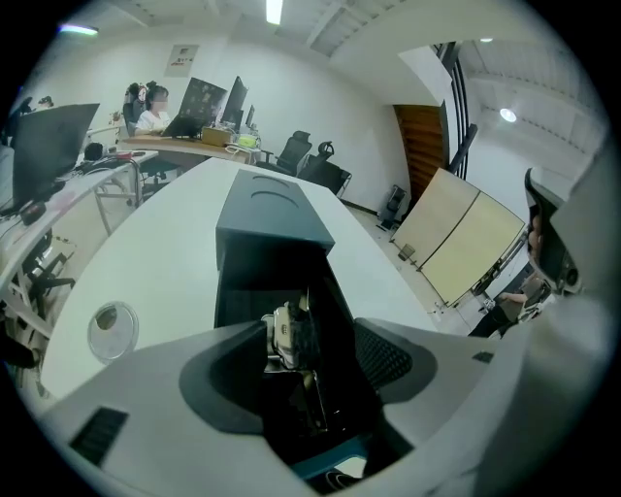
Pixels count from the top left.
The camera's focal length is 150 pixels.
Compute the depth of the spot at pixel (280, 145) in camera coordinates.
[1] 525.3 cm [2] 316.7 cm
2
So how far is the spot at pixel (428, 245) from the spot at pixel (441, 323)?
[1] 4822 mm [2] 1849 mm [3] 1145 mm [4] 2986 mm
2
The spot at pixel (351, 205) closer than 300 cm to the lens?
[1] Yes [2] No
2
